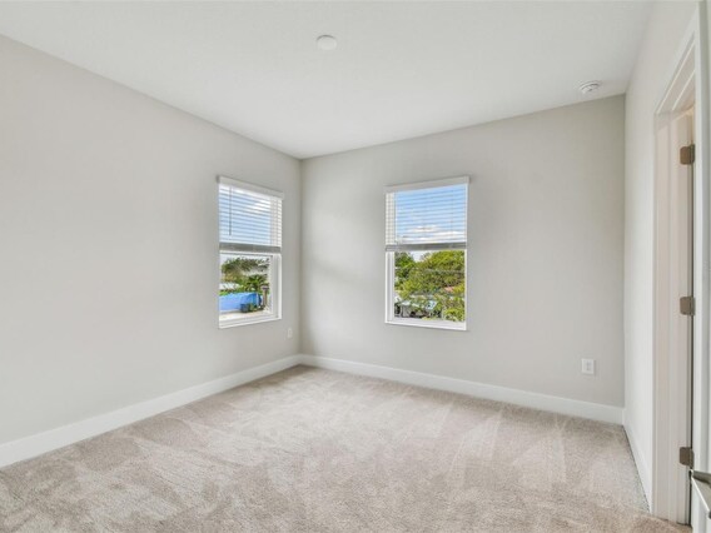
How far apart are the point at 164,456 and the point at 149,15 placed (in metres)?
2.69

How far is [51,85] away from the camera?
2.51 m

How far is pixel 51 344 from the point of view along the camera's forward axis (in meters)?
2.52

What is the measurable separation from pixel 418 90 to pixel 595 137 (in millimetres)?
1506

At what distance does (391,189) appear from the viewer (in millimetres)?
4085

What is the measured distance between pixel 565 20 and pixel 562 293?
205 cm

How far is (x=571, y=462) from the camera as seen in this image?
2424 mm

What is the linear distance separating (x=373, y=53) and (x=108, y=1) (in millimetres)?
1511

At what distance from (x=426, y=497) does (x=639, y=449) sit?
55.5 inches

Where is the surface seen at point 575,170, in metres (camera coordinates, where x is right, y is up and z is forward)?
(1.85, 0.81, 3.17)

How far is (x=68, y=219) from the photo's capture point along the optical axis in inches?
102

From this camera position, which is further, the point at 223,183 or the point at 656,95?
the point at 223,183

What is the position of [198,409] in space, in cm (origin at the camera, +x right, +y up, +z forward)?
(-136, -124, 323)

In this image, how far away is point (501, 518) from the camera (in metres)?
1.89

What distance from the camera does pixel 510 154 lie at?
11.3ft

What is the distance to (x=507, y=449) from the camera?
2.59 metres

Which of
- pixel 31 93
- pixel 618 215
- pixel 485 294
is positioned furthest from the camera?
pixel 485 294

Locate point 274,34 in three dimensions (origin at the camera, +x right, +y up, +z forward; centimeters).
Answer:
(-49, 140, 226)

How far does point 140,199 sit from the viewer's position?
3.03 meters

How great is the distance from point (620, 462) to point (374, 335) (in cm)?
238

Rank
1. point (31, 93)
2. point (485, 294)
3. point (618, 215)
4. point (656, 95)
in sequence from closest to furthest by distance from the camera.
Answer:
point (656, 95), point (31, 93), point (618, 215), point (485, 294)

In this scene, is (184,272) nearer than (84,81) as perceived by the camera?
No

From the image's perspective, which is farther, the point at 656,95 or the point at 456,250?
the point at 456,250
